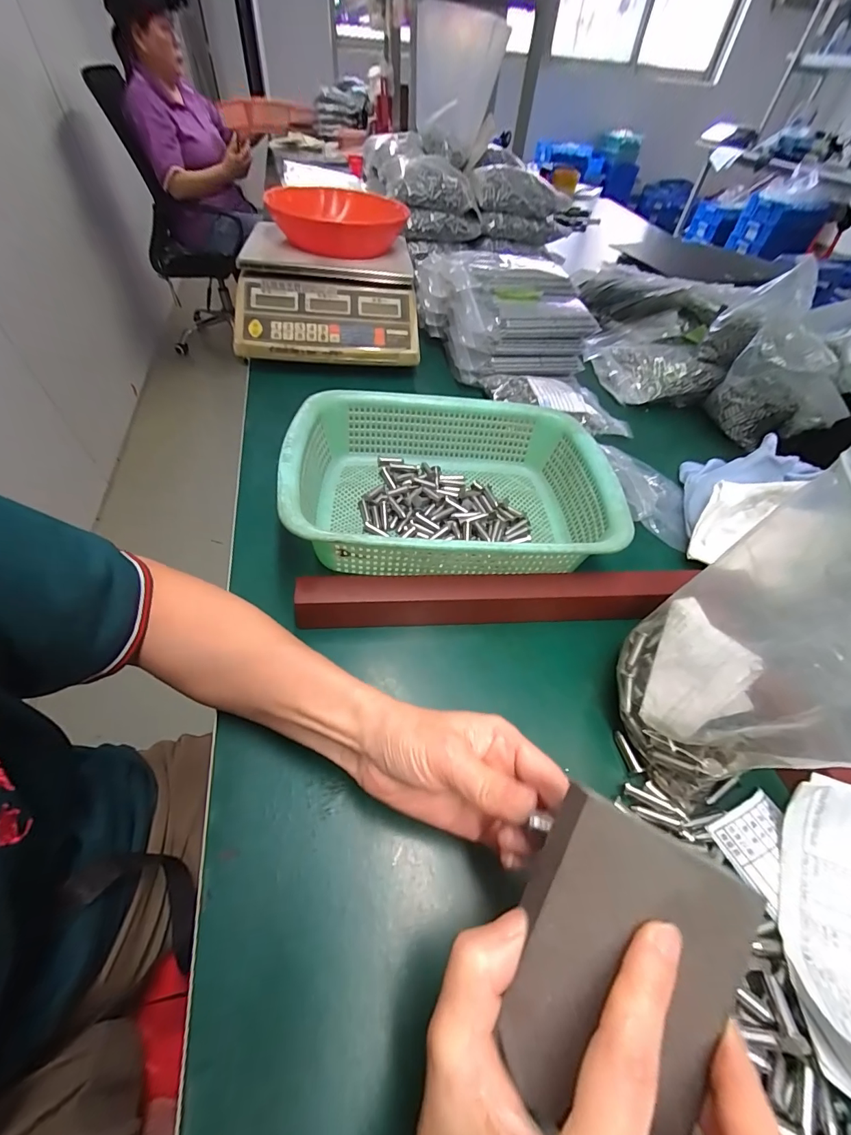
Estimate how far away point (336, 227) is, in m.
0.618
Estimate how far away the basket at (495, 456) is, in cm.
40.5
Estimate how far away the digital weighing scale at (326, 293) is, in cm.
64.7
